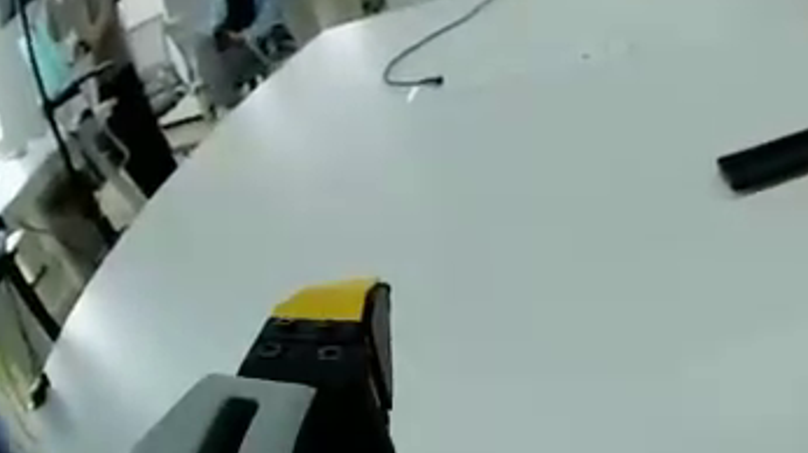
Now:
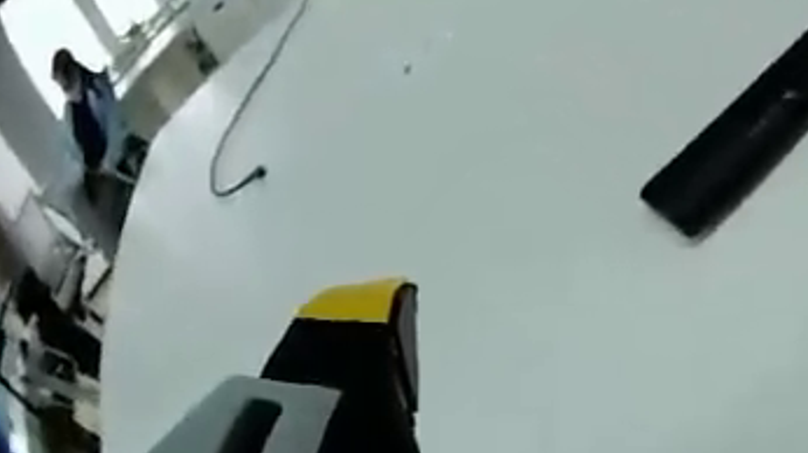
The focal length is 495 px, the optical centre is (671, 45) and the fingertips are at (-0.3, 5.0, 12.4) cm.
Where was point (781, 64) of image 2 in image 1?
out of view
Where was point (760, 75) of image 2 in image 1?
out of view
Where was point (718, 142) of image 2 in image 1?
[785, 147]
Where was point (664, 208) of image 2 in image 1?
[730, 173]
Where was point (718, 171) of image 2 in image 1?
[774, 163]
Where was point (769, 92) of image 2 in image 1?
out of view
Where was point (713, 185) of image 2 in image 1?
[766, 170]
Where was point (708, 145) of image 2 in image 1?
[778, 147]
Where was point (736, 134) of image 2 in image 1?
[799, 147]
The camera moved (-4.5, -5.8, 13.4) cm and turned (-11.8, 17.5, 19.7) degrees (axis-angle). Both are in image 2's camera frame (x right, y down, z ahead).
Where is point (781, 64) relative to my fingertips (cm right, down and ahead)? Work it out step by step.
Match in image 1: out of view, so can't triangulate
Depth by eye ≈ 27.2 cm
Right of the camera = (x − centre x) × depth / focal length = (781 − 671) × 27.2 / 495 = 6.0 cm
Down from the camera = (y − centre y) × depth / focal length = (64 − 45) × 27.2 / 495 = 1.0 cm
From the fingertips = (right, down, depth) − fingertips = (6.0, 1.0, 27.2) − (-0.3, 5.0, 12.4) = (6.3, -4.0, 14.8) cm
If I closed now, would that point be between the fingertips? no
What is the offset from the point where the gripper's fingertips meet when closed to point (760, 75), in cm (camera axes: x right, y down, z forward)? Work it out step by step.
Match in image 1: out of view, so can't triangulate
Depth by eye ≈ 27.1 cm
Right of the camera = (x − centre x) × depth / focal length = (760 − 671) × 27.1 / 495 = 4.9 cm
Down from the camera = (y − centre y) × depth / focal length = (75 − 45) × 27.1 / 495 = 1.6 cm
From the fingertips = (right, down, depth) − fingertips = (4.9, 1.6, 27.1) − (-0.3, 5.0, 12.4) = (5.2, -3.4, 14.7) cm
If I closed now, would that point be between the fingertips? no
